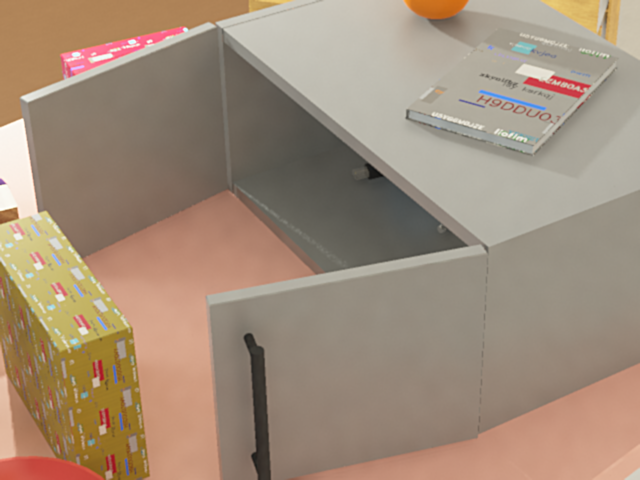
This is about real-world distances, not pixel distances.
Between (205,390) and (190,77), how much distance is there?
1.138ft

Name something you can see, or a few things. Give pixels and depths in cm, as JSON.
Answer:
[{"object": "plug", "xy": [366, 172], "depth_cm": 162.1}]

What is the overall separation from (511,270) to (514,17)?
39.7 cm

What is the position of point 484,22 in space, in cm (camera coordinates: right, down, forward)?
(16.7, -22.1, 152.2)

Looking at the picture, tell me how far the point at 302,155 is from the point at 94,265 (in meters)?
0.276

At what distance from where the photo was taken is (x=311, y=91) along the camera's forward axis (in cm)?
141.2

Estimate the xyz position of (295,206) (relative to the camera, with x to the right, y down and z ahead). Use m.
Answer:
(-0.026, -0.036, 1.588)

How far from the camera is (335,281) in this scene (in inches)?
45.85

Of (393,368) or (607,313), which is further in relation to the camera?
(607,313)

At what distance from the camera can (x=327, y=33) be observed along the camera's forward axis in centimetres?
150.9

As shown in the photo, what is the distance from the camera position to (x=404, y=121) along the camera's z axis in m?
1.363

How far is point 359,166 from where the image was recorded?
1.651 meters

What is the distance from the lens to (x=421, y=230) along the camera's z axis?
154.6 centimetres

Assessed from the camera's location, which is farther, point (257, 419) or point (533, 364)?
point (533, 364)

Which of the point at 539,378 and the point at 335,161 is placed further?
the point at 335,161

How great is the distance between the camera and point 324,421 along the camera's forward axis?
1.242 m

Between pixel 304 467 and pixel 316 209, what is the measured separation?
38.9 cm

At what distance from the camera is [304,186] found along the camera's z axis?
162.0 centimetres
